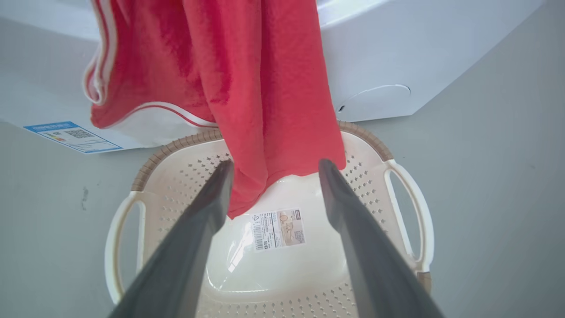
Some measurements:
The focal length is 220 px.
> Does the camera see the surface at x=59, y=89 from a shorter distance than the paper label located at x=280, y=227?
Yes.
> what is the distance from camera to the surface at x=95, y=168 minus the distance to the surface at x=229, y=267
5.4 centimeters.
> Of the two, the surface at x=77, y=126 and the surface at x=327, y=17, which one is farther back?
The surface at x=77, y=126.
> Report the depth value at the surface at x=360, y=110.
34.6 centimeters.
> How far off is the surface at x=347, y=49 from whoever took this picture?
21.9 centimeters.
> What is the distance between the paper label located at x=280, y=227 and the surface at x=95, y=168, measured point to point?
35.5 centimeters.
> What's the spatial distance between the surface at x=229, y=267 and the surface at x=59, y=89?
31.3 centimeters.
